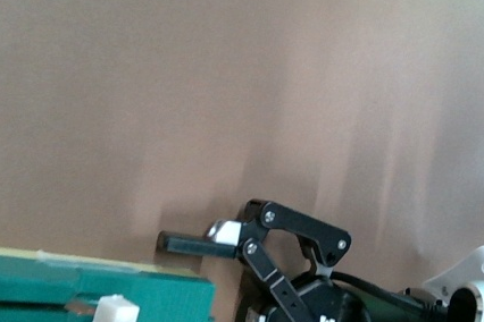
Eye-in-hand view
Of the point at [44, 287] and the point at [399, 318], the point at [399, 318] is higher.
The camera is 22 centimeters above the table.
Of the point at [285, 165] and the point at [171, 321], the point at [285, 165] is lower.
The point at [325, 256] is 4 centimeters above the table.
